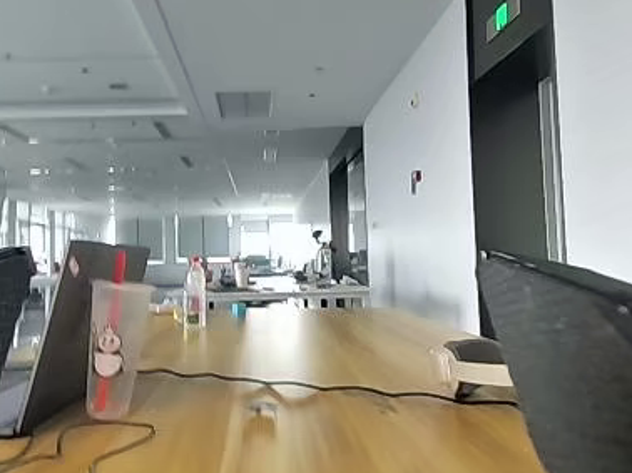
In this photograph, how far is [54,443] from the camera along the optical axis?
0.524 meters

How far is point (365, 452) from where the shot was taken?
52.0 centimetres

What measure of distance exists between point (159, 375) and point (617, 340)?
85.4 cm

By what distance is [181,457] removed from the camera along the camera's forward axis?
496mm

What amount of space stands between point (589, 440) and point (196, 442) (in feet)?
1.763

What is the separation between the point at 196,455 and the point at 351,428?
0.183 m

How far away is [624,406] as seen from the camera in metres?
0.061

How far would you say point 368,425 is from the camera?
595mm

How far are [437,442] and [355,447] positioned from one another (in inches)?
3.51

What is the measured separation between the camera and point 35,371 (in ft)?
1.764

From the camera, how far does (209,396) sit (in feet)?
2.332

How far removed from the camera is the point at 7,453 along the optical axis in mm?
494

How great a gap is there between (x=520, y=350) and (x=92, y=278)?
60.5cm

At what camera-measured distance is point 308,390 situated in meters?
0.741

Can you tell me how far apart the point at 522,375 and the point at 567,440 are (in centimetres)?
1.3

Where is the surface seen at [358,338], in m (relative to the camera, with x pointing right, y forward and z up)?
(0.097, 1.188, -0.237)

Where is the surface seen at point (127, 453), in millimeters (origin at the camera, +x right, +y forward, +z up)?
(-193, 503, -223)

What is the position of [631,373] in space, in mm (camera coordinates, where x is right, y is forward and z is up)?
(35, 60, -15)
